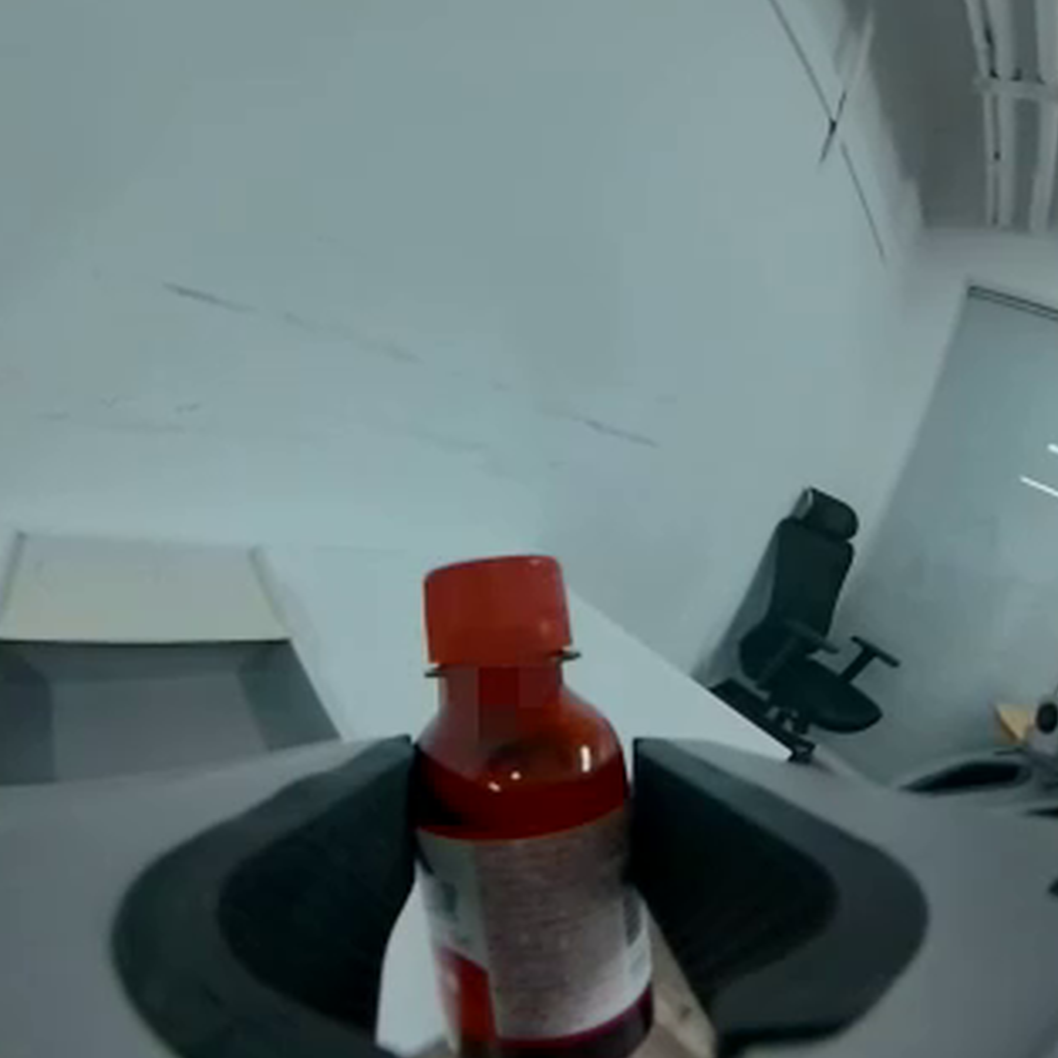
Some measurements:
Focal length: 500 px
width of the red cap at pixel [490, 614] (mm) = 26
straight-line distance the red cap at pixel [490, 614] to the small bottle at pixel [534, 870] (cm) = 4
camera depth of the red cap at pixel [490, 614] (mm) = 87
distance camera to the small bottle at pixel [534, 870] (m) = 0.07
